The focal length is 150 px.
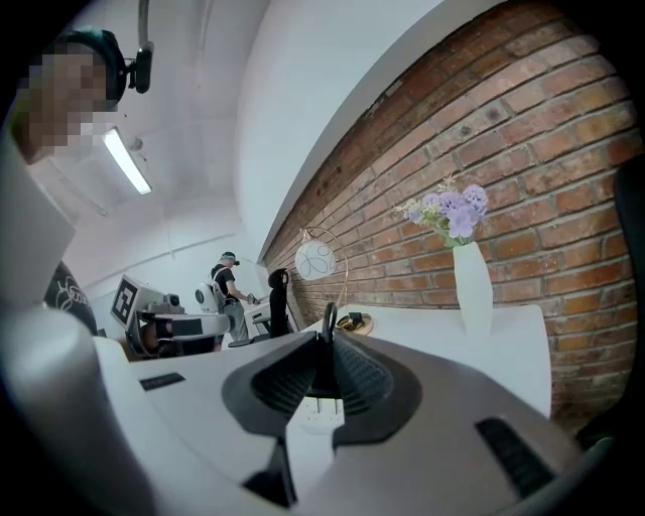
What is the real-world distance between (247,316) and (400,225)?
1974 millimetres

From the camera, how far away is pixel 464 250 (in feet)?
0.758

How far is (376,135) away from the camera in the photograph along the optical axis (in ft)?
1.373

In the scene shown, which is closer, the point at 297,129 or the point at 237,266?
the point at 297,129

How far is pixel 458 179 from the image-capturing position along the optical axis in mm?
285

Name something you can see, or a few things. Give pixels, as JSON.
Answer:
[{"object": "black plug", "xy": [328, 375]}]

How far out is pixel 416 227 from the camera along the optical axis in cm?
42.3

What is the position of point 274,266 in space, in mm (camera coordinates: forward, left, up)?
(2061, 688, -121)

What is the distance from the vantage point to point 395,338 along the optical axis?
1.268 ft

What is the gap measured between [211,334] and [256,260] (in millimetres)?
2433

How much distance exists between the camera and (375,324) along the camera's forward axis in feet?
1.685

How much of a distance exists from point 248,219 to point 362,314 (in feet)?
6.703

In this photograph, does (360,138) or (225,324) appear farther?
(360,138)

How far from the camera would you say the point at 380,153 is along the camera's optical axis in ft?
1.429

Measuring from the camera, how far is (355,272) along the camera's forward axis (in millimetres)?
722

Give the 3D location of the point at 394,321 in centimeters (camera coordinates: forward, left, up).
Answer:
(47.2, -24.1, -22.0)

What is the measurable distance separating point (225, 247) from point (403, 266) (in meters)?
2.897

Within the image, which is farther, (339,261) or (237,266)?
(237,266)
